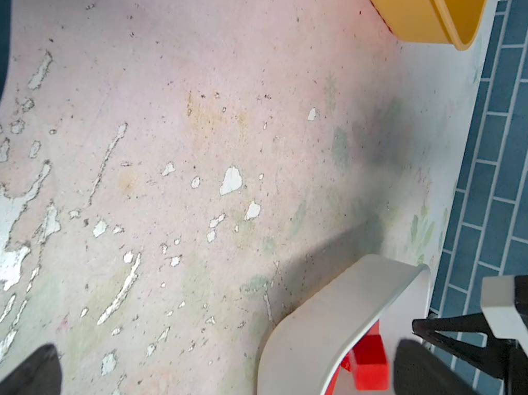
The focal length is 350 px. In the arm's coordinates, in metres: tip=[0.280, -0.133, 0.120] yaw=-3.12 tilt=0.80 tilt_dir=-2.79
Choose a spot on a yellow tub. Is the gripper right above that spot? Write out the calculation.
Yellow tub: pixel (428, 2)
Going straight down, the gripper lands at: (73, 220)
Gap right in the picture ≈ 0.261 m
Gap up in the picture ≈ 0.112 m
Picture right, in the arm's axes = (cos(yaw), sin(yaw)) = (cos(-3.12), sin(-3.12)) = (-1.000, -0.022)
Picture up, in the arm's axes = (-sin(yaw), cos(yaw)) = (0.022, -1.000)
Move = gap right · picture right + gap up · picture up = 0.261 · (-1.000, -0.022) + 0.112 · (0.022, -1.000) = (-0.259, -0.118) m
Target = tip + move = (0.280, -0.133) + (-0.259, -0.118) = (0.021, -0.251) m
Distance to move = √((-0.259)² + (-0.118)²) = 0.285 m
Lined up (within 0.02 m)? 0.285 ≥ 0.02, so no
